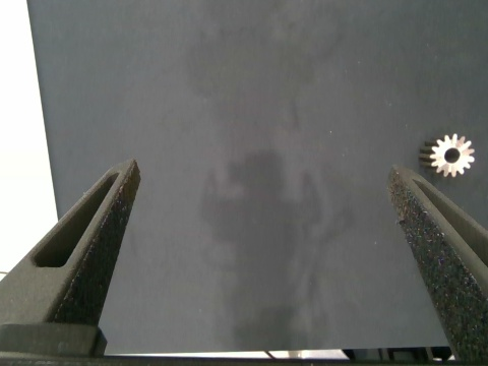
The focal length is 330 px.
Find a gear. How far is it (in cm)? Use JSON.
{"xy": [446, 154], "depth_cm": 33.7}
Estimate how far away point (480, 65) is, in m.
0.34
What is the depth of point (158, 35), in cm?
35.9
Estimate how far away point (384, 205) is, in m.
0.36
